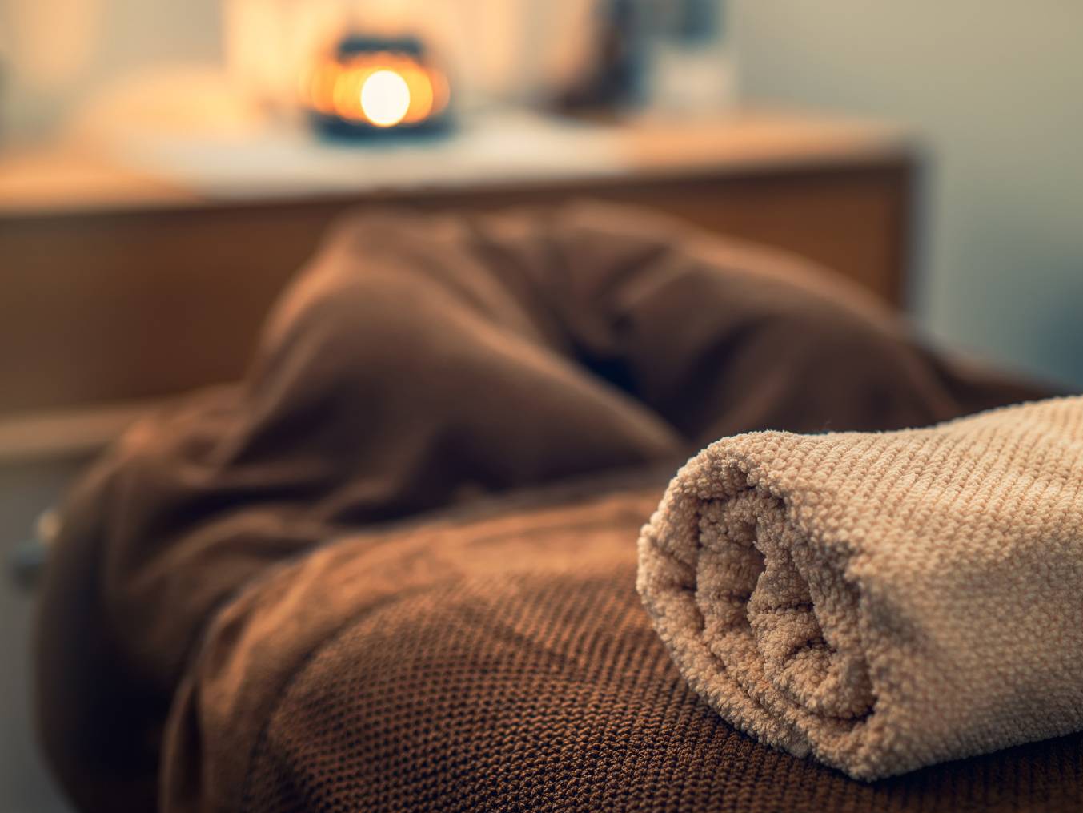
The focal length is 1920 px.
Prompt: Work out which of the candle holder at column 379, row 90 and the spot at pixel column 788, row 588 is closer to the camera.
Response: The spot at pixel column 788, row 588 is closer to the camera.

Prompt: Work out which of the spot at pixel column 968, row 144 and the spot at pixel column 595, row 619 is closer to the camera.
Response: The spot at pixel column 595, row 619 is closer to the camera.

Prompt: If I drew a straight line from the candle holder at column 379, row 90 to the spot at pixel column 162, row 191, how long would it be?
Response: 0.7 feet

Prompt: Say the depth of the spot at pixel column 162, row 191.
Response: It's about 4.2 feet away.

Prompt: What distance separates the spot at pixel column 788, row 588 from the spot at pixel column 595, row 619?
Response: Somewhere around 0.4 feet.

